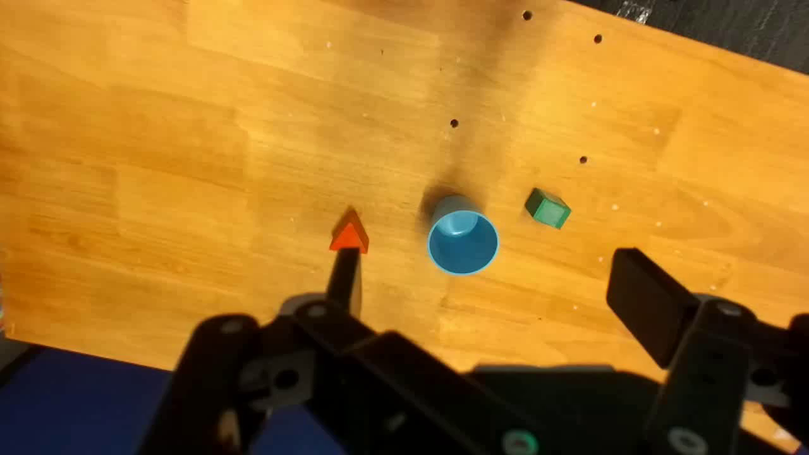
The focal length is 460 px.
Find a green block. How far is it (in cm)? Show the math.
Location: (548, 210)
Edge pixels: (527, 199), (567, 219)
Apparent size = √((567 - 527)² + (219 - 199)²) = 45 px
True size ≈ 5.7 cm
Distance from the camera = focal length × true size / apparent size = 460 × 5.7 / 45 = 58.3 cm
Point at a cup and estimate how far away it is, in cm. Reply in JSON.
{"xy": [464, 247], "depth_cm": 59.5}
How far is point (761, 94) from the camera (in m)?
0.537
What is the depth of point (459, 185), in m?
0.586
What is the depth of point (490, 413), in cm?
7.3
